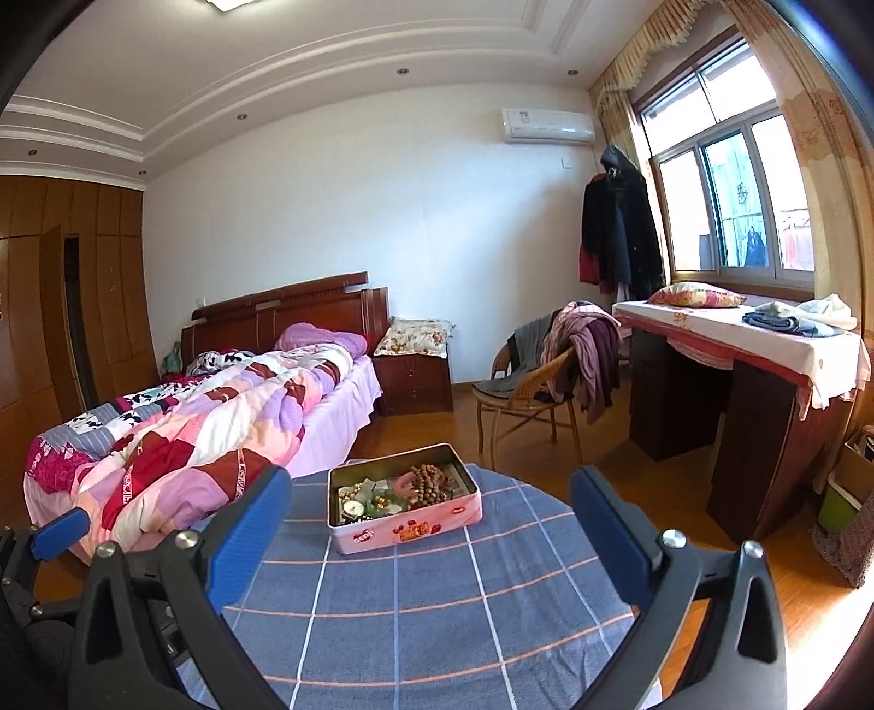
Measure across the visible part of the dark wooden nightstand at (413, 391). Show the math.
Real span ≈ 42.5 cm
Opposite edges: (411, 355), (415, 413)
Apparent span = sqrt((415 - 411)^2 + (413 - 355)^2) = 58 px
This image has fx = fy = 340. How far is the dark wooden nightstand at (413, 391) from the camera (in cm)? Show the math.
Distance = focal length * real span / apparent span = 340 * 42.5 / 58 = 249.1 cm
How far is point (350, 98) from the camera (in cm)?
219.6
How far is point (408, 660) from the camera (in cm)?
21.9
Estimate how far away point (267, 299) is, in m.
2.55
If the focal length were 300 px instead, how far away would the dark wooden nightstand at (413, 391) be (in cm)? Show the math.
Distance = focal length * real span / apparent span = 300 * 42.5 / 58 = 219.8 cm
